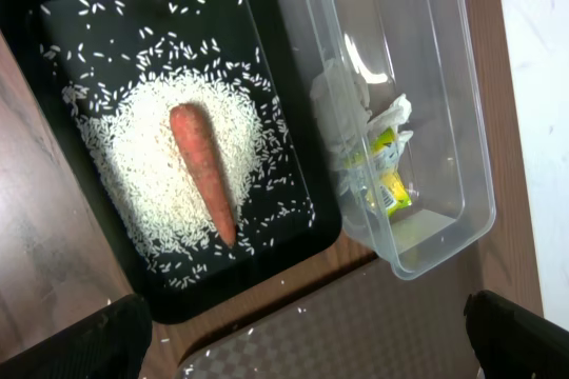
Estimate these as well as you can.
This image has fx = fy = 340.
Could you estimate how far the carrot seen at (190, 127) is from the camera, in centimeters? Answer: 27.1 centimeters
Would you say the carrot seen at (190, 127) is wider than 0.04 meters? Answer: No
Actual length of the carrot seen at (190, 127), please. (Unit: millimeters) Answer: 125 millimeters
